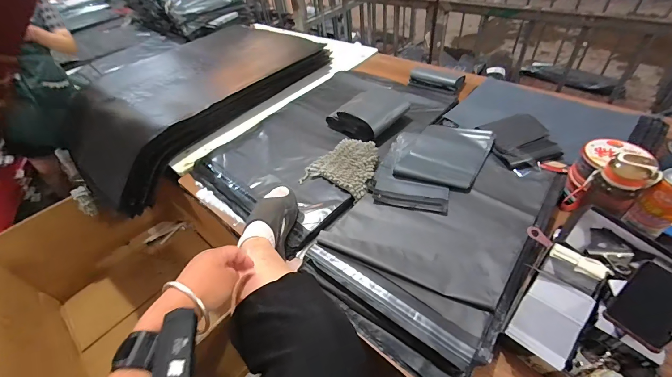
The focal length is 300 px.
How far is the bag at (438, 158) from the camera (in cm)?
95.9
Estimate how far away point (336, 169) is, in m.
0.94
